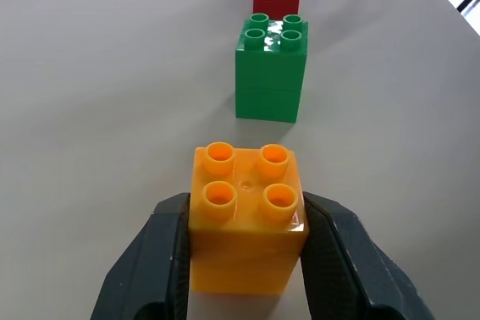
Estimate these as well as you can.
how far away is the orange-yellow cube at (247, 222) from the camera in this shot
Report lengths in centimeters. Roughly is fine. Approximately 8 cm
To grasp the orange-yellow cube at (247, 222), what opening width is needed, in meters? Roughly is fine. Approximately 0.03 m
